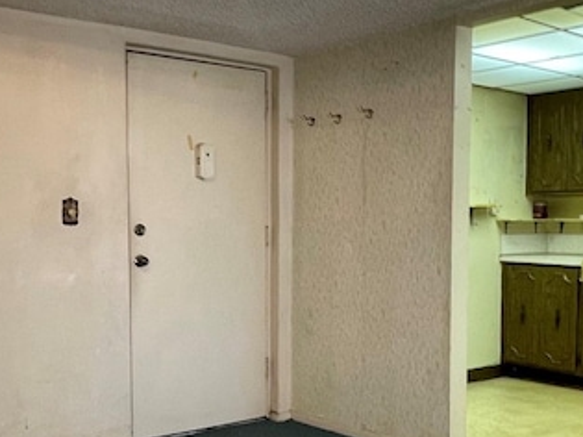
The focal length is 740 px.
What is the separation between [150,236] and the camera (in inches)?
157

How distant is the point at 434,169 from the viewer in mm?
3860

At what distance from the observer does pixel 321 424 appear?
4349 millimetres

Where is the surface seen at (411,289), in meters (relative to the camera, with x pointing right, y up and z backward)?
(0.62, -0.38, -3.93)

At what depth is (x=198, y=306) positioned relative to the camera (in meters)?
4.18

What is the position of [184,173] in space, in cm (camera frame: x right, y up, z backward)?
(-60, 25, -412)

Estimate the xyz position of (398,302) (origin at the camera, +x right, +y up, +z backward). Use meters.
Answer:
(0.56, -0.45, -3.99)

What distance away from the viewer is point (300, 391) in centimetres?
450

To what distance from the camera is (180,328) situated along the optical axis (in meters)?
4.09

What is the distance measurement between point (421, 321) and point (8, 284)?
2.08m

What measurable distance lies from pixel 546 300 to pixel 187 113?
319 cm

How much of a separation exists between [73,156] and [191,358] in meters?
1.32

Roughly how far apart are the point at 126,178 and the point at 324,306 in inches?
54.7

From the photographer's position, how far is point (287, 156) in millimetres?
4574

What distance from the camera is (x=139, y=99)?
3947 millimetres

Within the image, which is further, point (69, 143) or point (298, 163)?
point (298, 163)

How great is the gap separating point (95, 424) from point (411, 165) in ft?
6.96

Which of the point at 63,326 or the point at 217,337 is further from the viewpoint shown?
the point at 217,337

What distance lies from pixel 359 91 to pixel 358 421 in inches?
72.3

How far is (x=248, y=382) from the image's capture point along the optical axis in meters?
4.43
